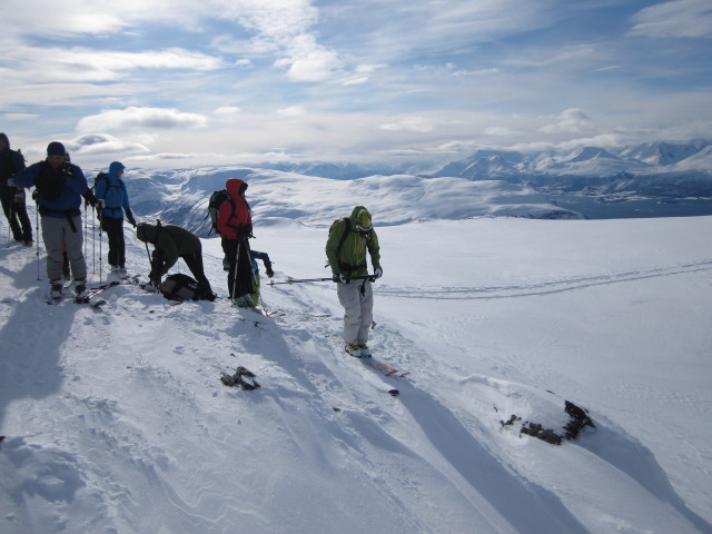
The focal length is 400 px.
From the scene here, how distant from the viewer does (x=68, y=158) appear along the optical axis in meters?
7.38

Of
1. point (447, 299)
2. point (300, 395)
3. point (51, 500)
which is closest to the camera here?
point (51, 500)

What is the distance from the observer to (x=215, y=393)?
4410 millimetres

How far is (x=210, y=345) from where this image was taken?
18.5 feet

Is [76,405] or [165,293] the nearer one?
[76,405]

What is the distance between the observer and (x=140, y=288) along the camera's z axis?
7.62 m

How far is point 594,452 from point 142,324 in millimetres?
6538

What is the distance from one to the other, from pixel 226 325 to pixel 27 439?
331 centimetres

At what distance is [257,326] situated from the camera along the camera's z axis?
6.61 m

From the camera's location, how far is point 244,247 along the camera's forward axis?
24.6 feet

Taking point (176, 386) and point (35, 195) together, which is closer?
point (176, 386)

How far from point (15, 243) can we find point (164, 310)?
603cm

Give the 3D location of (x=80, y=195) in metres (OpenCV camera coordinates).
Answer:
(-4.65, -1.21, 6.83)

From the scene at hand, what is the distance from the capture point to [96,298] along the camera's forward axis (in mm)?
6789

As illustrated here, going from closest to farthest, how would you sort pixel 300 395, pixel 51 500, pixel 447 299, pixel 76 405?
pixel 51 500 < pixel 76 405 < pixel 300 395 < pixel 447 299

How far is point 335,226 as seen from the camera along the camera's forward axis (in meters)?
6.71

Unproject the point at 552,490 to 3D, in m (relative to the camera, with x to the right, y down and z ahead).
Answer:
(2.15, 2.44, 4.43)

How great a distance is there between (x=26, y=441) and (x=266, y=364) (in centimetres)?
260

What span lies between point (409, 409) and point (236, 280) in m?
4.12

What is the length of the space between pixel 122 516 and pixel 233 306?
477 cm

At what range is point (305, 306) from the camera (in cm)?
1088

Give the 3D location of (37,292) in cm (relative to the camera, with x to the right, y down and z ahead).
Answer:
(-538, 42, 682)

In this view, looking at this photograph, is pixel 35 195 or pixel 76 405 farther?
pixel 35 195
